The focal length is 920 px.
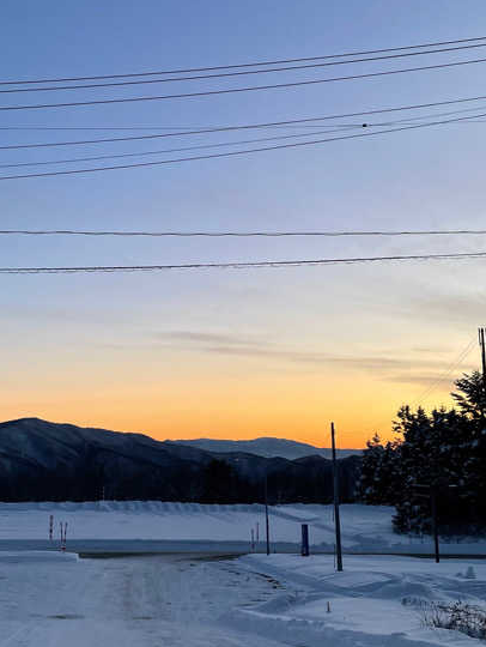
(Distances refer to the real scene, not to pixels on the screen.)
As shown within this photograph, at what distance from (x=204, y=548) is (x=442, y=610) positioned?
32072 millimetres

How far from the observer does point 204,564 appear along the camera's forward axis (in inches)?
1483

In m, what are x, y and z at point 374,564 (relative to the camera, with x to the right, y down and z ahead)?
(5.09, 9.50, 37.66)

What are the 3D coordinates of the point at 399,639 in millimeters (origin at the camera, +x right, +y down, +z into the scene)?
(2404, 4916, 15004)

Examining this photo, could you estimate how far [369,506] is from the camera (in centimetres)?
7580

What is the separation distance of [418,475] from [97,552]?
23.7 meters

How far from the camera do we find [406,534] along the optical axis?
189ft

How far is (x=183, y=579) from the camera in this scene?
103ft

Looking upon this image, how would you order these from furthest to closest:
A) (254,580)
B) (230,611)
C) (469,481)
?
1. (469,481)
2. (254,580)
3. (230,611)

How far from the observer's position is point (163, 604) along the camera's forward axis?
24.2 metres

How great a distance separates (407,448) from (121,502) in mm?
21901

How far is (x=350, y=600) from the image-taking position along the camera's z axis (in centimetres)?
2296

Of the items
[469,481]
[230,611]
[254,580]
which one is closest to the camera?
[230,611]

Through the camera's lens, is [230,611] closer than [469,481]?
Yes

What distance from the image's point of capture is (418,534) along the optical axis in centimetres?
5662

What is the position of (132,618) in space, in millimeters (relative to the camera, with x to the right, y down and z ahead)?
(-2526, 6637, 20978)

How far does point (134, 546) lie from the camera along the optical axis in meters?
49.3

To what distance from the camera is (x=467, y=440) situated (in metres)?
56.0

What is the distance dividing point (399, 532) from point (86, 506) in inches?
891

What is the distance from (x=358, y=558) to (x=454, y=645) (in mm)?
28331

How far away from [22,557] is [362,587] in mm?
17575

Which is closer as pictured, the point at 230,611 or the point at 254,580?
the point at 230,611
